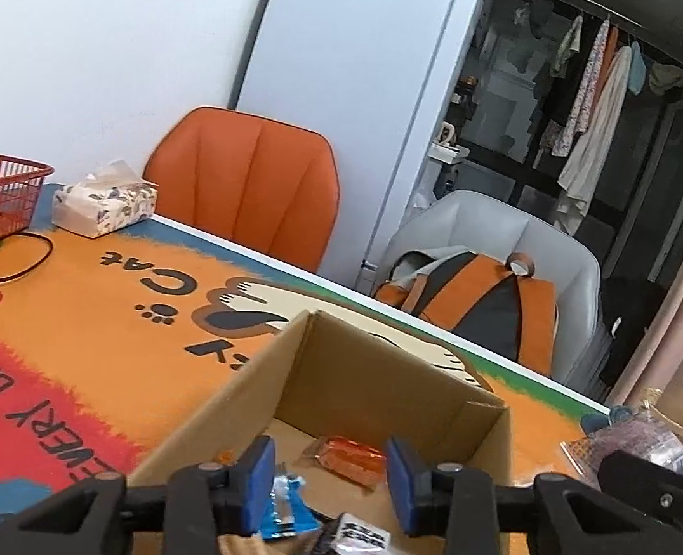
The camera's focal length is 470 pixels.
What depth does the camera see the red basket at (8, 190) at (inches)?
18.3
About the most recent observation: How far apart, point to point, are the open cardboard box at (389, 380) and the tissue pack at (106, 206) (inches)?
18.1
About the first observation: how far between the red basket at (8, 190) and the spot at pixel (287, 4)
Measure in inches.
37.7
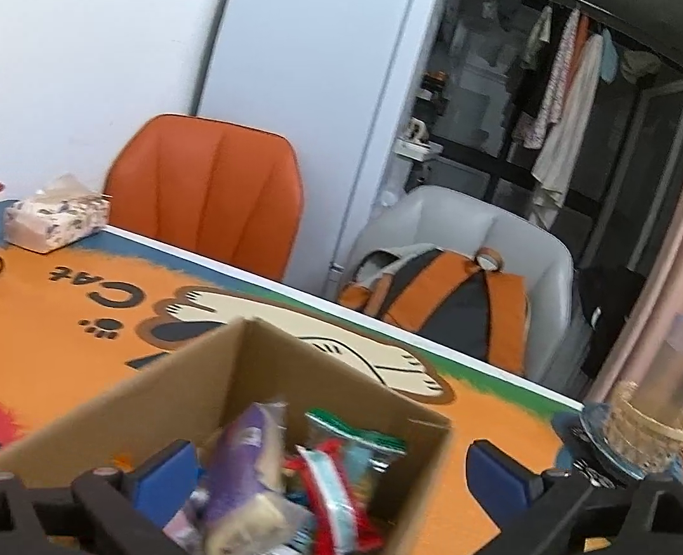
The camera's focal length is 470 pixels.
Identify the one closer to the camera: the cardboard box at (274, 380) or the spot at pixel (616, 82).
cardboard box at (274, 380)
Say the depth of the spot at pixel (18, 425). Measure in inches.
10.9
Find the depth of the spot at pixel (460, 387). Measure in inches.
20.9
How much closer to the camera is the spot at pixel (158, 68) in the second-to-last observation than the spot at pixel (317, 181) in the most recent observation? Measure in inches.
10.9
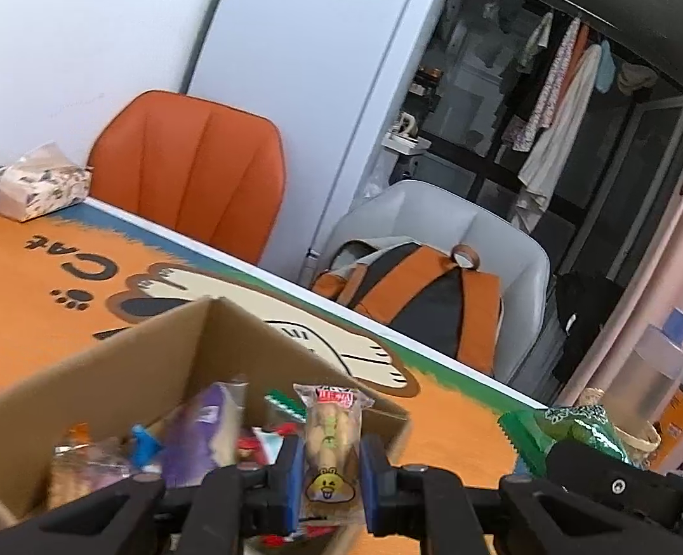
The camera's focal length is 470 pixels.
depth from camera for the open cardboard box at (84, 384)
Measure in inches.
8.4
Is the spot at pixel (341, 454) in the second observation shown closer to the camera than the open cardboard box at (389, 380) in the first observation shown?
yes
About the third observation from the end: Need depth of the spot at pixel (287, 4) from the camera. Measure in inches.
44.7
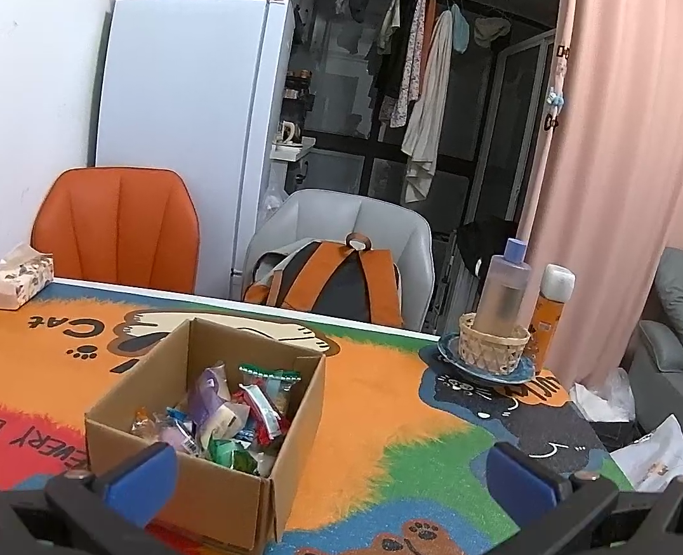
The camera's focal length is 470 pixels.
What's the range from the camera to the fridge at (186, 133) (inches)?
51.2
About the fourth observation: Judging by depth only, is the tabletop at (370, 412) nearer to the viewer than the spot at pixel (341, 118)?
yes
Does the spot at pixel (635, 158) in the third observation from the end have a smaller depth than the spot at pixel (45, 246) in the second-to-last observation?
no
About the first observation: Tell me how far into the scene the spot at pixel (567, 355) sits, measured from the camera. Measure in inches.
33.2
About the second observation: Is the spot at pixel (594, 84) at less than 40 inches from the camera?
no
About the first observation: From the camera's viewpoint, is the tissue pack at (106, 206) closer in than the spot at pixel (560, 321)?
yes
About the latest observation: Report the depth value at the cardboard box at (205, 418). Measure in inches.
15.4
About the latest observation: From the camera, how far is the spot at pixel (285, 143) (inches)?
93.2
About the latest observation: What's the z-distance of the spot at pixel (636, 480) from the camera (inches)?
54.3
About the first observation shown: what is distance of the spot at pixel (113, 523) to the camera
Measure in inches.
2.8
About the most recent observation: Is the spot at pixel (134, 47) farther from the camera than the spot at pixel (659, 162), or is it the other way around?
spot at pixel (659, 162)
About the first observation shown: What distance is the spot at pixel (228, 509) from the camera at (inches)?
3.5
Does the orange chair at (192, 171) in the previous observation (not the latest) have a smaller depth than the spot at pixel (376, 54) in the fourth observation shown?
yes
